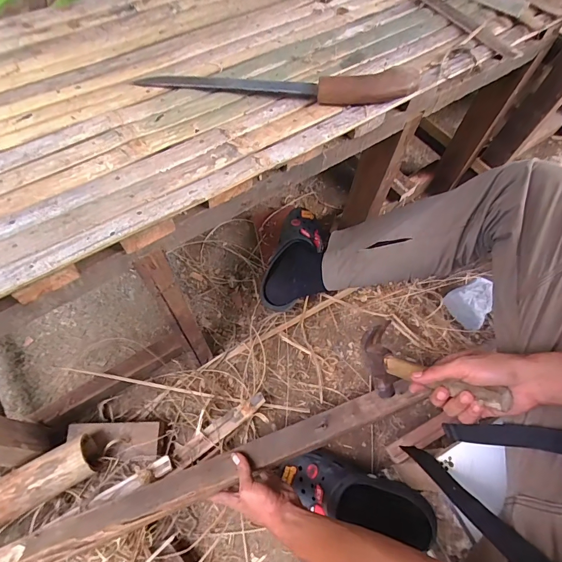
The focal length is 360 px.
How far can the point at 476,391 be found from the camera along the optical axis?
0.418 metres

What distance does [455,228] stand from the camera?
0.560m

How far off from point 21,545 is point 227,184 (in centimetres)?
54.6

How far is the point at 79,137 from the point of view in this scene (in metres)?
0.417

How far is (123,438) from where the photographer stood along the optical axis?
617mm

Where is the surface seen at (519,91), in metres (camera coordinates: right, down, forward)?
(0.479, -0.379, 0.725)

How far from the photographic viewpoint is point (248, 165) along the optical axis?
1.319 feet

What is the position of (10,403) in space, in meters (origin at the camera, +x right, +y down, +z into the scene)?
(-0.518, 0.235, 0.693)

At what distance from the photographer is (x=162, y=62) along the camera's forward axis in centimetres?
50.1

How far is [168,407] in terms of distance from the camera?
689 millimetres

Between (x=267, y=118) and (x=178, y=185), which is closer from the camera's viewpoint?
(x=178, y=185)

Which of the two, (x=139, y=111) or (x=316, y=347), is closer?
(x=139, y=111)

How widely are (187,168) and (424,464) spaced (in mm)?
469

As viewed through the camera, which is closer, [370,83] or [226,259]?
[370,83]

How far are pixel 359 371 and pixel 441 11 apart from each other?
658 mm

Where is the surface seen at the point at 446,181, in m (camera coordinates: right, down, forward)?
(0.426, -0.258, 0.935)

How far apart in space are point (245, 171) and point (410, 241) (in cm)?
31.5

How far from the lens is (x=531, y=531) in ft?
1.119

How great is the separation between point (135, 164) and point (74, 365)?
0.511 m

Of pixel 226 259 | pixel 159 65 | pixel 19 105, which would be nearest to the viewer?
pixel 19 105

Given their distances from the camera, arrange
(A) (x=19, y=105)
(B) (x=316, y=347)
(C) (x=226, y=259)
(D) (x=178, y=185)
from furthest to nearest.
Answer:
1. (C) (x=226, y=259)
2. (B) (x=316, y=347)
3. (A) (x=19, y=105)
4. (D) (x=178, y=185)

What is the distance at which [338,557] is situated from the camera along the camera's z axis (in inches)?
14.57

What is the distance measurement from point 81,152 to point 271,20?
0.367 m
